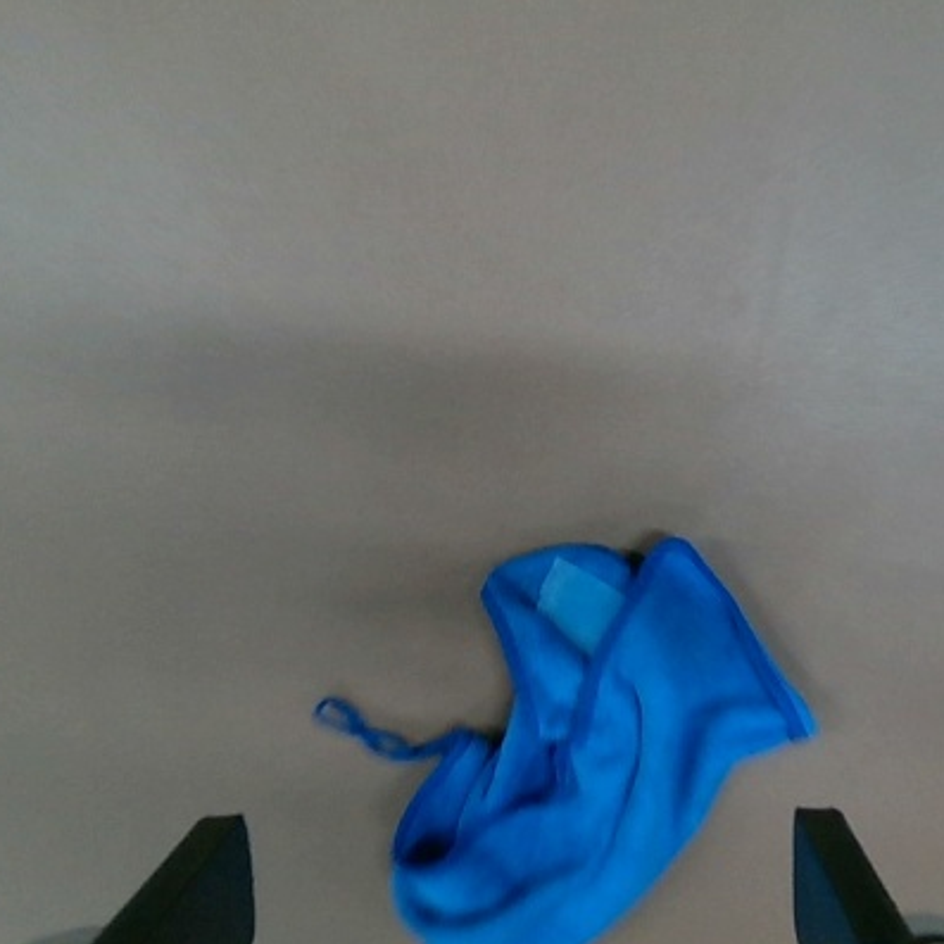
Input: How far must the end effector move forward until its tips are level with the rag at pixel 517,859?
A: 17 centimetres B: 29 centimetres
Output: A
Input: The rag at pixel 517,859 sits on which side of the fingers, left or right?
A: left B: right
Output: A
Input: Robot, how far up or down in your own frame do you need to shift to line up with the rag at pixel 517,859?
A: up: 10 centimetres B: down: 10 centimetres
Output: B
